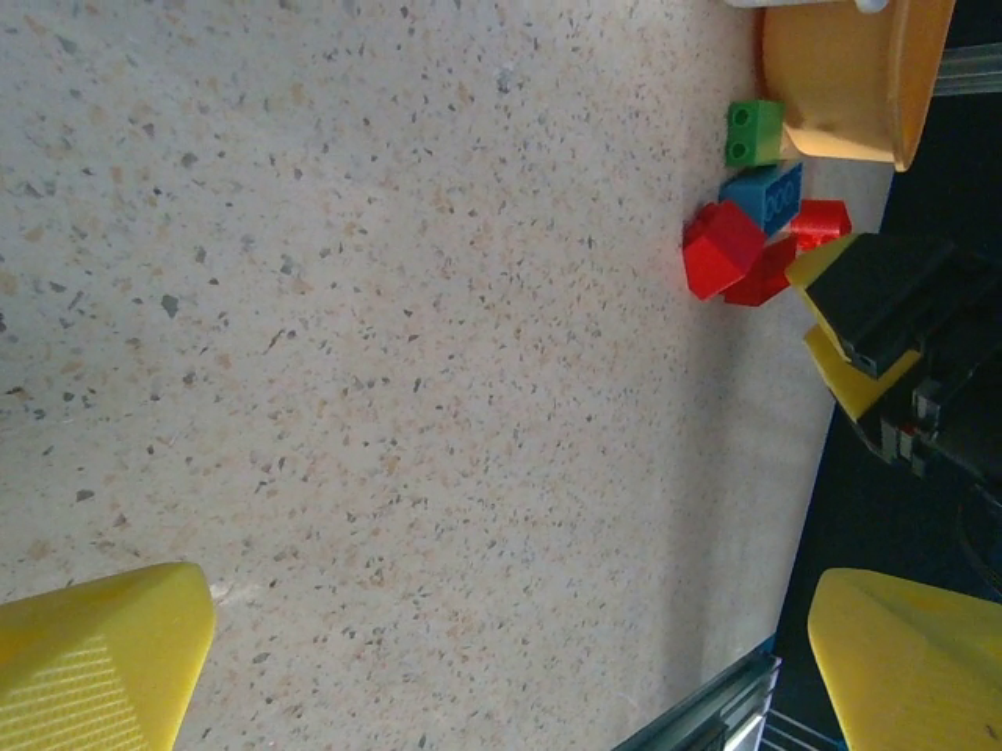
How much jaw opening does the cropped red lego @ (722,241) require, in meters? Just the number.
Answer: 0.039
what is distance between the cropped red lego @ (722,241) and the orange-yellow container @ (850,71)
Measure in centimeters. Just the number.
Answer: 10.4
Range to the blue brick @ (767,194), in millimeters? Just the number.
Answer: 318
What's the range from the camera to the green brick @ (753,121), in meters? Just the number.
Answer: 0.301
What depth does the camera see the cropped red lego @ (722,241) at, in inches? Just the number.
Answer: 11.3
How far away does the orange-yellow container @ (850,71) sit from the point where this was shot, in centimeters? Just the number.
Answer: 28.9
